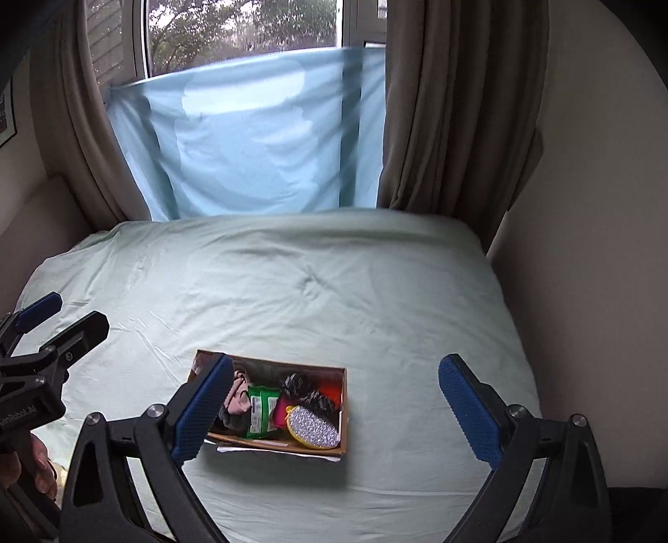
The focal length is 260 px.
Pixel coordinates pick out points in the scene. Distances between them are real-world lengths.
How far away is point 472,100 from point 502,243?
1.908ft

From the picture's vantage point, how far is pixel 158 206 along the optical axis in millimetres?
1099

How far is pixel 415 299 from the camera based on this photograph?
680 millimetres

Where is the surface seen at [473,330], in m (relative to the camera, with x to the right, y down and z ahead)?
(0.375, 0.121, 0.610)

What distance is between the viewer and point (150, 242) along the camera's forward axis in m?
0.840

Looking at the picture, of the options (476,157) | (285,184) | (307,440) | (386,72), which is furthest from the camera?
(285,184)

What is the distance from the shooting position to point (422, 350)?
58.4 cm

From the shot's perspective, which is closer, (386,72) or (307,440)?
(307,440)

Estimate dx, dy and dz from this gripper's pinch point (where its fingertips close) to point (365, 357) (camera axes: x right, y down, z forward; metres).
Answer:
(0.072, 0.131, 0.449)

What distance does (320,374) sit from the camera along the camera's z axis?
1.578ft

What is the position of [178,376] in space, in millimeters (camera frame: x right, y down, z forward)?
(-385, 226, 523)

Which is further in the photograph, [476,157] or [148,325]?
[476,157]

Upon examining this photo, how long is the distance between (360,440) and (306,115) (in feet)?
3.491

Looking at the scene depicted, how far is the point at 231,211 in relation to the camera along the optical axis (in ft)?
3.881

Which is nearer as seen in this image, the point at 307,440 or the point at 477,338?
the point at 307,440

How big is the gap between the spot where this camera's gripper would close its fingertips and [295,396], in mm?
372

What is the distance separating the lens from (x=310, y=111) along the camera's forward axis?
2.710ft

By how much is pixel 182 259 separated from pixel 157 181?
1.973ft

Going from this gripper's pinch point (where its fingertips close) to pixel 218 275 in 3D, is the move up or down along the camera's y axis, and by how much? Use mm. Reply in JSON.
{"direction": "up", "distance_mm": 66}

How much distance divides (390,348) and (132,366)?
0.697 m

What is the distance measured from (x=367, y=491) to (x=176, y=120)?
140.1 centimetres

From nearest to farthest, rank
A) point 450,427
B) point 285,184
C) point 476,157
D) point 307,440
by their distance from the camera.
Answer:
1. point 307,440
2. point 450,427
3. point 476,157
4. point 285,184

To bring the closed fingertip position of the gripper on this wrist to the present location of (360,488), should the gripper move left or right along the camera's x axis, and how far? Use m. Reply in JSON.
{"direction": "right", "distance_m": 0.050}

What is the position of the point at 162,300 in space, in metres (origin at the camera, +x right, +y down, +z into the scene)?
(-0.528, 0.049, 0.665)

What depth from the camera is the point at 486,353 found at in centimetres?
56.2

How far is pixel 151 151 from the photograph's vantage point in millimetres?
862

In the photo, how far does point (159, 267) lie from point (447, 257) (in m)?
0.985
